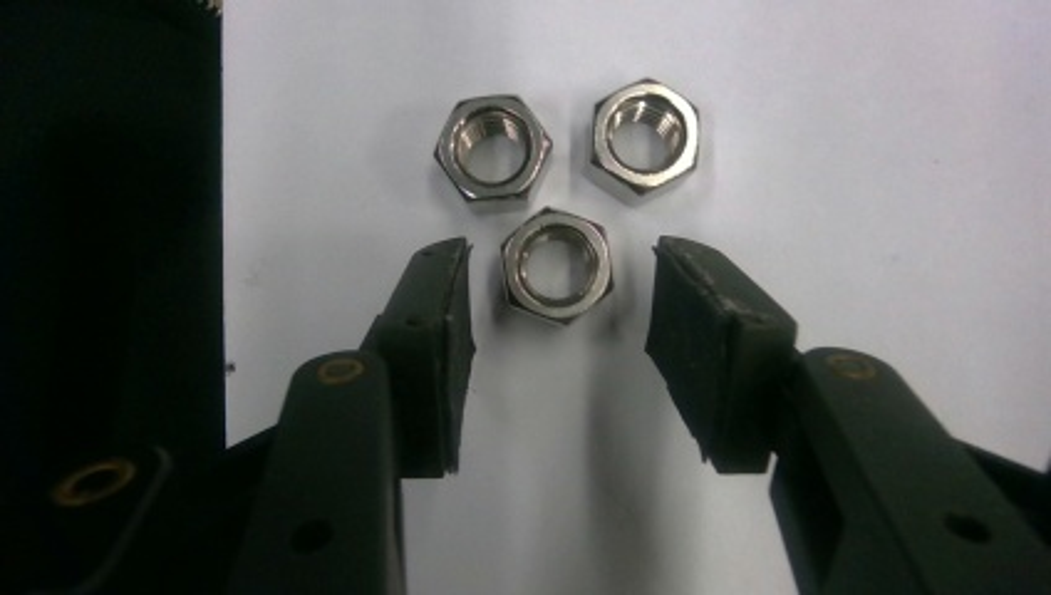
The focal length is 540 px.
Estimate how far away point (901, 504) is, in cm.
5.0
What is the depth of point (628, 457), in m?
0.112
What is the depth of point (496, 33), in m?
0.117
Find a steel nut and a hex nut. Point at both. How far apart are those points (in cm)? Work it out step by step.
Steel nut: at (487, 117), depth ≈ 10.7 cm
Hex nut: at (648, 105), depth ≈ 10.7 cm
Offset in the image plane ≈ 3.2 cm
Depth offset = 10.7 - 10.7 = 0.0 cm
Total distance = √(offset in the image plane² + depth offset²) = √(3.2² + 0.0²) = 3.2 cm
